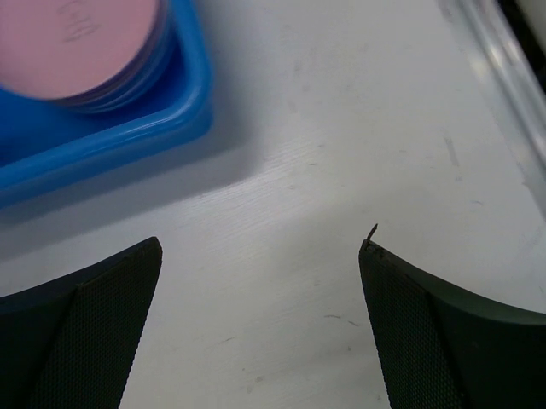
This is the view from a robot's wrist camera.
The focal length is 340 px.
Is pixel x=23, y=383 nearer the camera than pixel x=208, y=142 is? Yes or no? Yes
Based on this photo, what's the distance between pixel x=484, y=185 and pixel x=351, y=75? 178 millimetres
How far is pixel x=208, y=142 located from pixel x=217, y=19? 147 millimetres
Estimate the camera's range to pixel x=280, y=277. 355 millimetres
